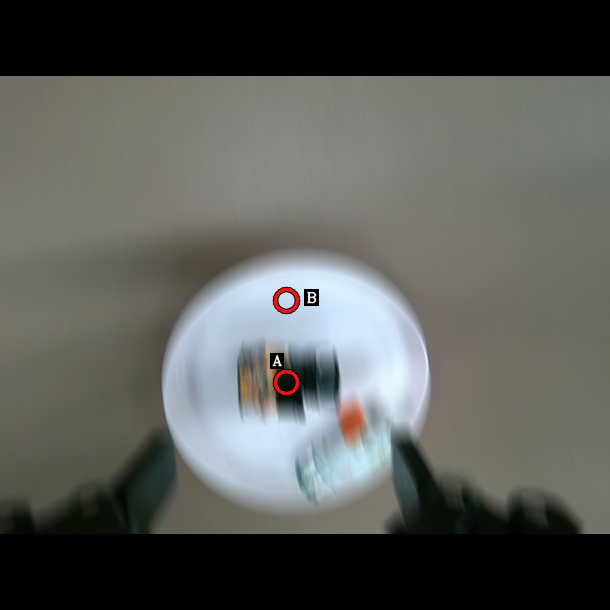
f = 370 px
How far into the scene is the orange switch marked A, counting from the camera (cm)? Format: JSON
{"estimate_cm": 24.5}
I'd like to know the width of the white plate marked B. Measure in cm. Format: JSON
{"estimate_cm": 18.9}
